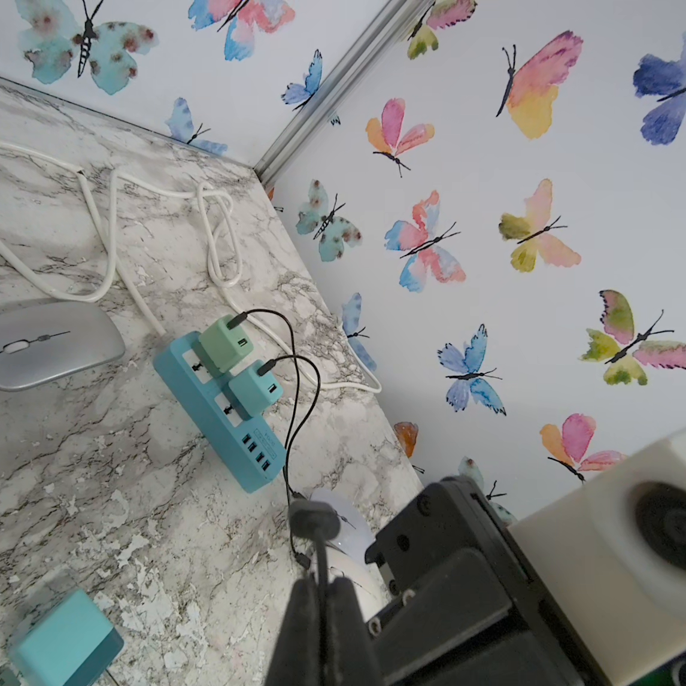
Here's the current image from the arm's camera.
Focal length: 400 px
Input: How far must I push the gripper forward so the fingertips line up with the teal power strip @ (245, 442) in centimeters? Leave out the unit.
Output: 26.1
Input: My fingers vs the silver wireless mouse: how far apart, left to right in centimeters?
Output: 20.4 to the left
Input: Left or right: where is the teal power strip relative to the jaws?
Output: left
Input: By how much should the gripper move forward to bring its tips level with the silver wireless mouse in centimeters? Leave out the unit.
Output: 21.6
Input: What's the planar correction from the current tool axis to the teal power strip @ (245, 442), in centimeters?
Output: 6.6 to the left and 15.5 down
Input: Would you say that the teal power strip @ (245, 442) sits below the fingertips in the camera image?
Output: no
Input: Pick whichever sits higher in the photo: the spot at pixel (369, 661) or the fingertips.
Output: the fingertips
